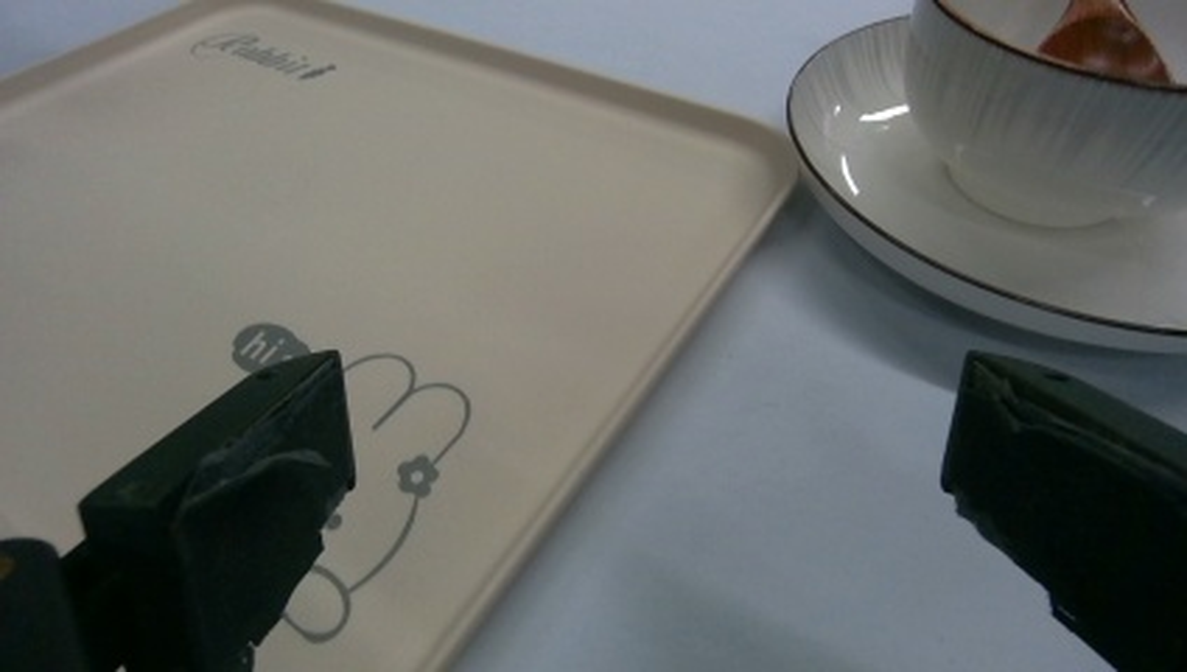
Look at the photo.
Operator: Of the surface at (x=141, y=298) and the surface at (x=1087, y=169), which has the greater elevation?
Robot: The surface at (x=1087, y=169)
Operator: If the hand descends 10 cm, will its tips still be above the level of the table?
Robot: No
